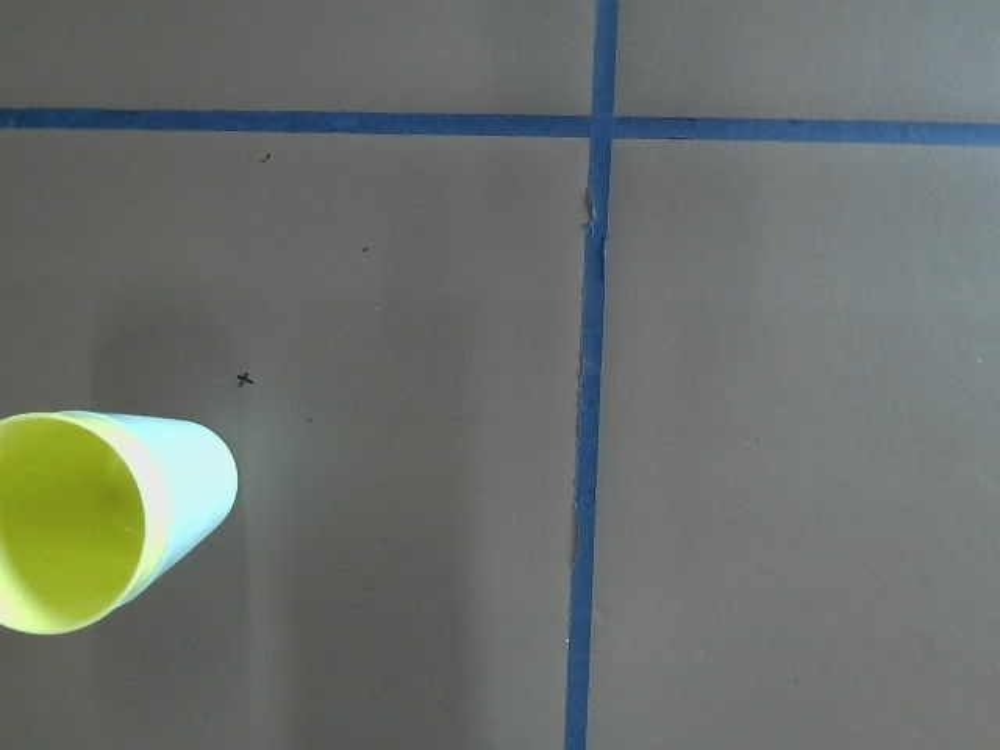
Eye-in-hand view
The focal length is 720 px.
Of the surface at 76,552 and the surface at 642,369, the surface at 76,552 is higher.
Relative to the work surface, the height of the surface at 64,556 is 5.5 cm.
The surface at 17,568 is 7.8 cm above the work surface.
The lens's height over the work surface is 33.9 cm.
